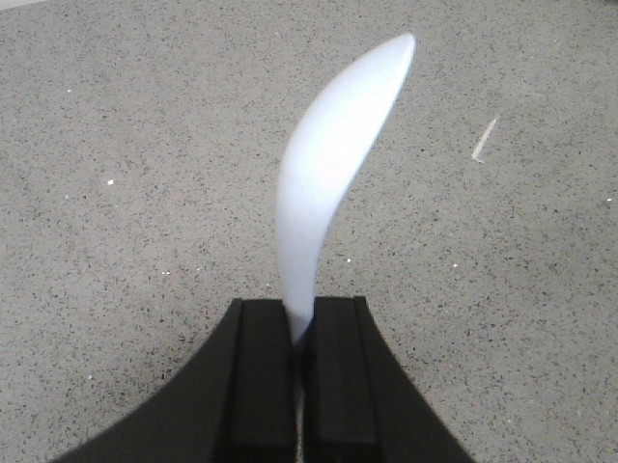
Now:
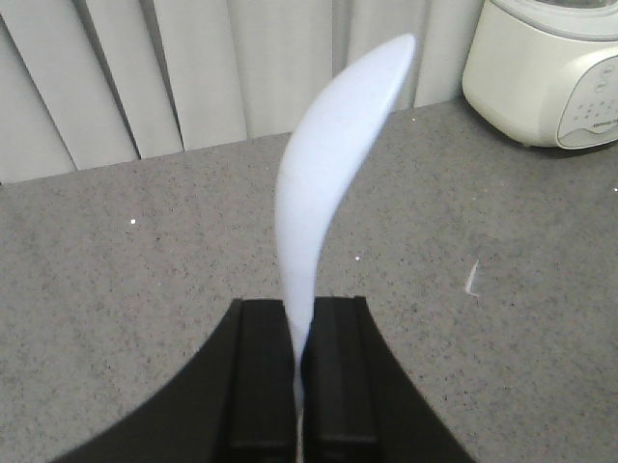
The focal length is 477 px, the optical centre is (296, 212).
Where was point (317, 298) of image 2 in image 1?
on the gripper
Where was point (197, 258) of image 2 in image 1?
[160, 147]
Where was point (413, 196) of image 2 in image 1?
[440, 57]
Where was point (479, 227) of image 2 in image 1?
[522, 102]
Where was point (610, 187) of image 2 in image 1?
out of view
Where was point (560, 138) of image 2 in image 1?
out of view
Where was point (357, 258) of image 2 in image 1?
hidden
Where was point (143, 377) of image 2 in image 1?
[102, 306]
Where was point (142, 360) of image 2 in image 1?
[99, 283]
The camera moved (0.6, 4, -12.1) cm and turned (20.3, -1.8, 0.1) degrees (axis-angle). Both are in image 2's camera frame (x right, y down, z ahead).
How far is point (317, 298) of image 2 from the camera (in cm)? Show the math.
Match in image 1: it moves with the camera, so can't triangulate
Depth by eye ≈ 11.0 cm
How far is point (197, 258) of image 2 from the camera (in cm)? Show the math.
Match in image 1: (160, 147)
Lens distortion: small
Corrected for the turn = (160, 147) rotated by (-20.3, 1.8, -0.1) degrees = (174, 318)
Disparity in y = 318 - 258 = 60 px
Pixels from centre = 318 - 212 = 106 px
Depth = (focal length · move down - pixels from centre · move ahead) / disparity = (477 · 4 - 106 · (-12.1)) / 60 = (1908 - (-1282.6)) / 60 = 3190.6 / 60 = 53.2 cm
